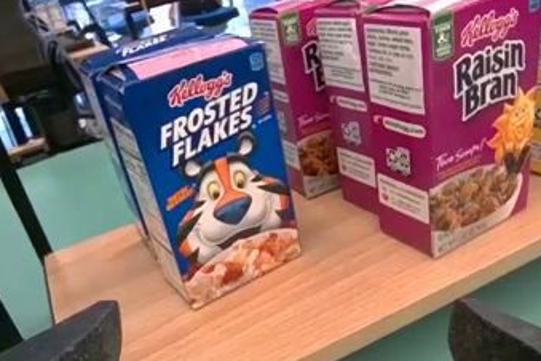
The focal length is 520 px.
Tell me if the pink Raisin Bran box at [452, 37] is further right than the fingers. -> Yes
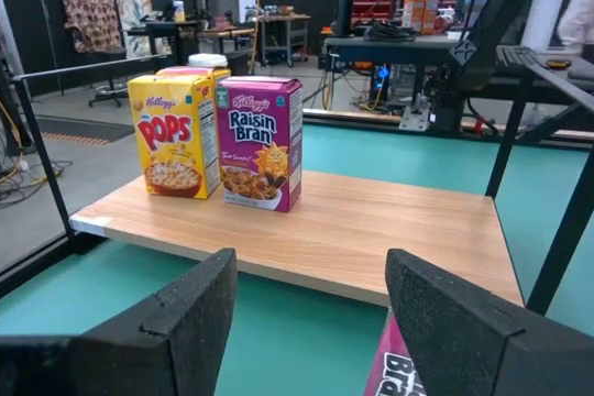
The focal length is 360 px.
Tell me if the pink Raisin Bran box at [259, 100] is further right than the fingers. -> No
